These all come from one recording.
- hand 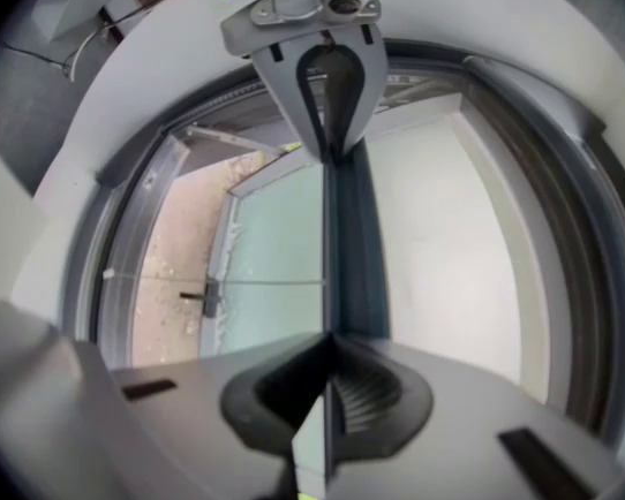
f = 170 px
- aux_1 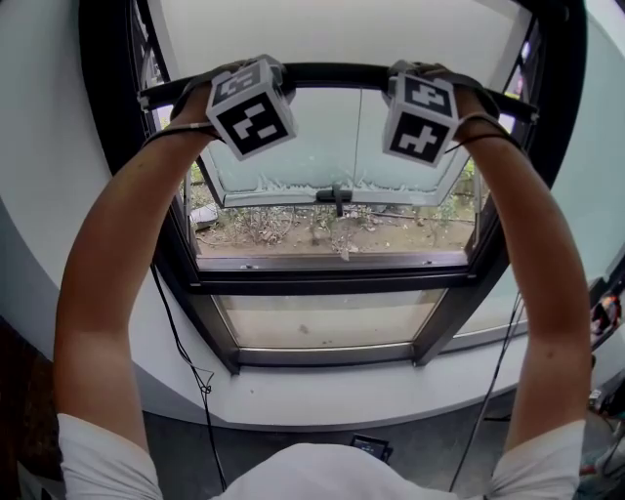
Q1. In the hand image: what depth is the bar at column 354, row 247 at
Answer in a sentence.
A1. Relative to the camera, the bar at column 354, row 247 sits at a depth of 124 mm.

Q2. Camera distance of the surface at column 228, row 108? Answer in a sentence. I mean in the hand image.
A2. The distance from the camera to the surface at column 228, row 108 is 325 mm.

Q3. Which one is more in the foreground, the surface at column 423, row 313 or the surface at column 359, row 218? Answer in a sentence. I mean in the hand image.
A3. Between the surface at column 359, row 218 and the surface at column 423, row 313, the nearer to the camera turns out to be the surface at column 359, row 218.

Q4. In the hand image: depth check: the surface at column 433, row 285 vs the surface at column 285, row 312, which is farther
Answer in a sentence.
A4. Between the surface at column 433, row 285 and the surface at column 285, row 312, the more distant from the lens is the surface at column 285, row 312.

